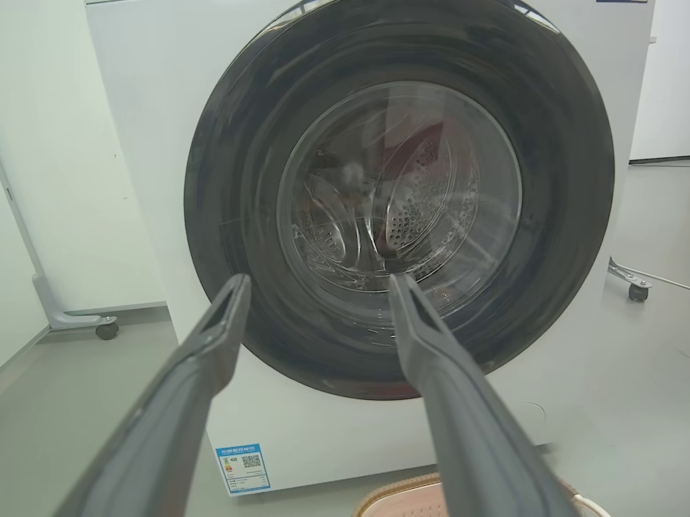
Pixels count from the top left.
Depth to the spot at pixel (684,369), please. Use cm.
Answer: Somewhere near 87.5cm.
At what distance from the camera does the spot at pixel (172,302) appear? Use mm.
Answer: 431mm from the camera.
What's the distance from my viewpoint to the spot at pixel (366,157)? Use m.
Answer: About 0.421m from the camera.
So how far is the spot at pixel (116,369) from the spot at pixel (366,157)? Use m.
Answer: ~0.972m
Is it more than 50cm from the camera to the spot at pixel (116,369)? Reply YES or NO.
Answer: YES
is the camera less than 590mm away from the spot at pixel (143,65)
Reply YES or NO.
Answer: YES
